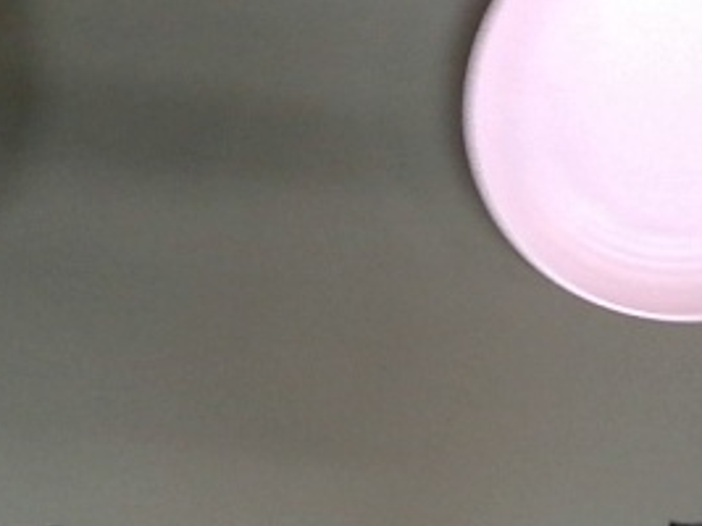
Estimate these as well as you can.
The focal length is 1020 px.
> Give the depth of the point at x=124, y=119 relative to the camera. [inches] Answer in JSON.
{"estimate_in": 18.3}
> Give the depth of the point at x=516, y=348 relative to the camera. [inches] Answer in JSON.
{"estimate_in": 19.5}
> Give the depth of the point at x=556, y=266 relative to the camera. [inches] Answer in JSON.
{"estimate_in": 17.8}
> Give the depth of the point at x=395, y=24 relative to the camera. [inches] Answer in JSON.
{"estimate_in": 17.1}
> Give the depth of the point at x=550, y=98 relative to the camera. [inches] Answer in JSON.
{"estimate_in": 17.0}
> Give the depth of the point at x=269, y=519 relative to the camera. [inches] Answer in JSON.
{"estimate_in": 21.7}
